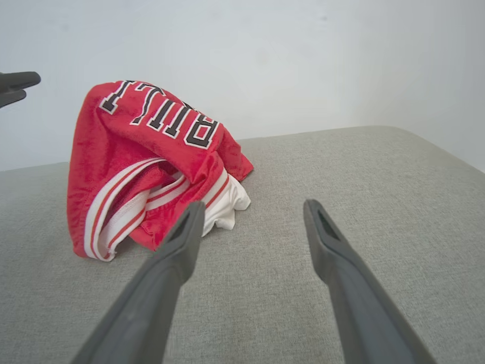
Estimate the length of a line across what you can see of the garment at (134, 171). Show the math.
Actual span ≈ 18.2 cm
Edges: (69, 167), (242, 180)
Apparent span = √((242 − 69)² + (180 − 167)²) = 173 px
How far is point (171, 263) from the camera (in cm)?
7.9
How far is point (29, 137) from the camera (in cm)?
62.9
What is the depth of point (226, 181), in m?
0.248
